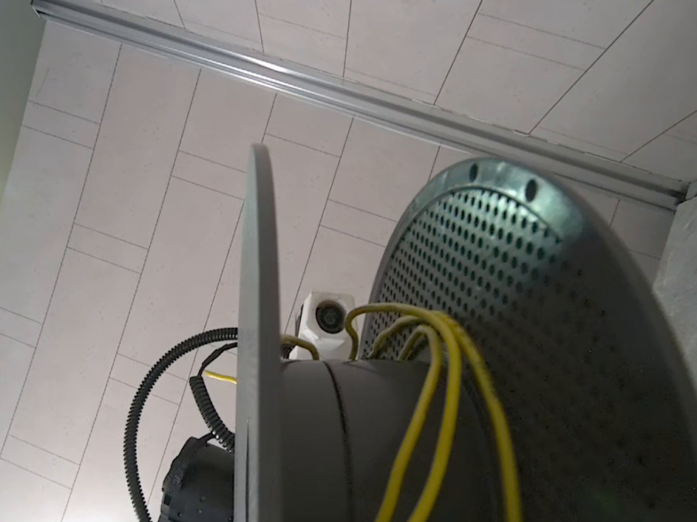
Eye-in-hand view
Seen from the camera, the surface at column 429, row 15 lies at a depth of 23 in.
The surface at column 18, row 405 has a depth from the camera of 27 in.
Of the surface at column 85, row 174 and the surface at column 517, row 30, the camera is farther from the surface at column 85, row 174.
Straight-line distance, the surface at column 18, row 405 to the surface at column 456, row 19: 30 in.
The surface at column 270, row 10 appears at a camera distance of 26 in.
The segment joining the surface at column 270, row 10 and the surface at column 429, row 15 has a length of 8 in.
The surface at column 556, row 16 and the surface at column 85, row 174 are 25 in apart.
